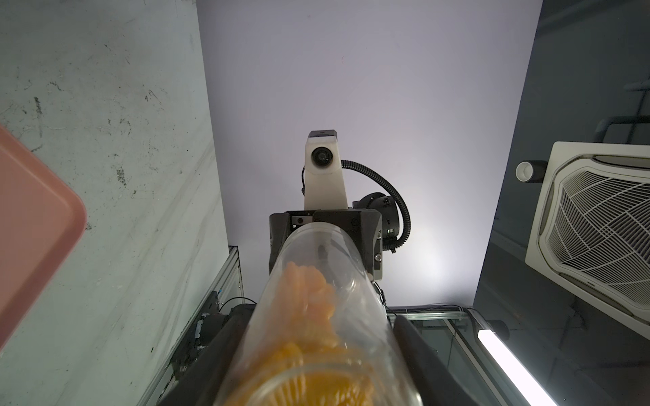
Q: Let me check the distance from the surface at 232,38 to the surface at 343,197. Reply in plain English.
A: Measured in 3D, the distance from the surface at 232,38 to the surface at 343,197 is 64.9 centimeters.
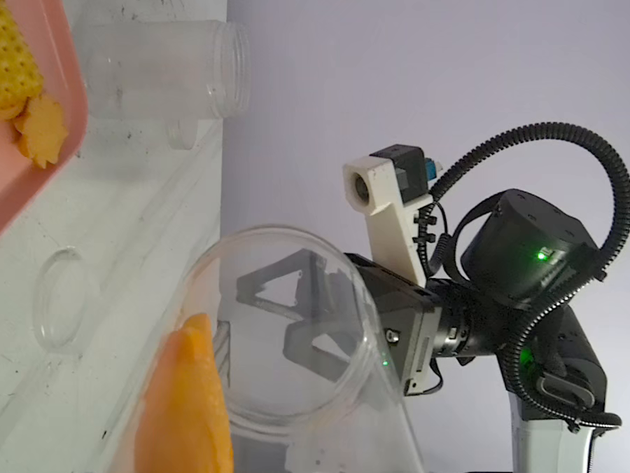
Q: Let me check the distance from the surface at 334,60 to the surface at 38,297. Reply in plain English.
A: Measured in 3D, the distance from the surface at 334,60 to the surface at 38,297 is 61.7 centimeters.
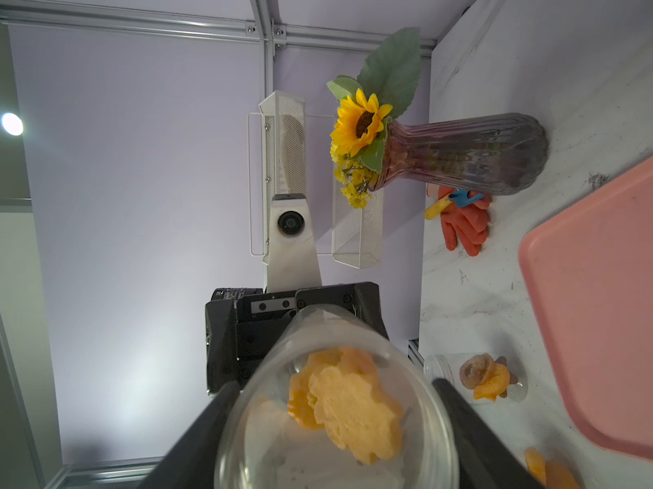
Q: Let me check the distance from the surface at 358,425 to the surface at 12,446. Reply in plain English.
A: Measured in 3D, the distance from the surface at 358,425 to the surface at 12,446 is 148.1 centimeters.
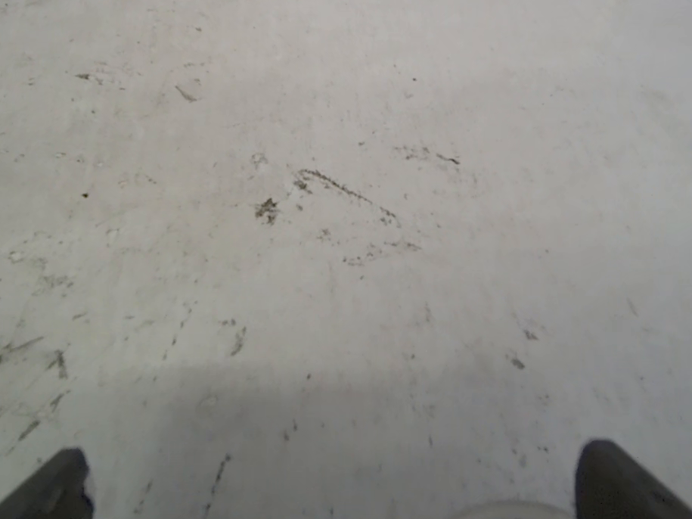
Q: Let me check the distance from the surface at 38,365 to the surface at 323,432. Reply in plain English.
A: Measured in 3D, the distance from the surface at 38,365 to the surface at 323,432 is 7.2 centimeters.
